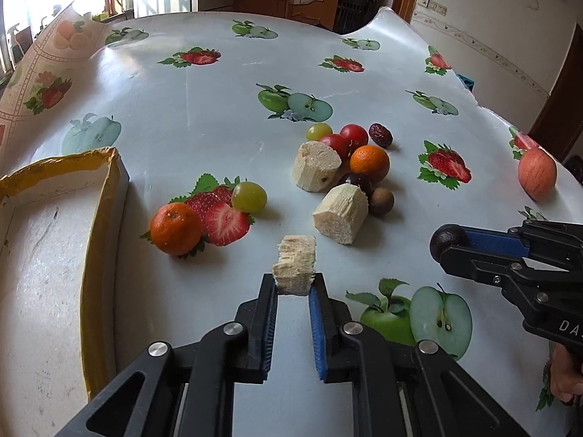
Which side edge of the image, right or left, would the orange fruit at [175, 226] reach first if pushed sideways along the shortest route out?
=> left
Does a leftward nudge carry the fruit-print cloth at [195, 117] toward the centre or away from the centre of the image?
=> away from the centre
